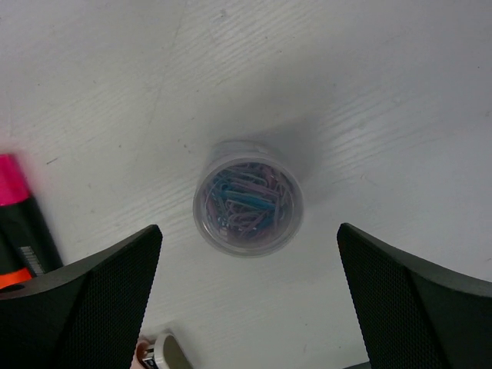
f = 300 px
Where is the pink-and-black highlighter seen at column 18, row 214 left-right relative to the gripper fingers, and how far?
[a] left: 16.2 centimeters [b] right: 16.2 centimeters
Answer: [a]
Distance from the jaw tips to the pink-and-black highlighter seen at column 18, row 214 along the approach axis?
[a] 1.8 centimeters [b] 3.8 centimeters
Answer: [b]
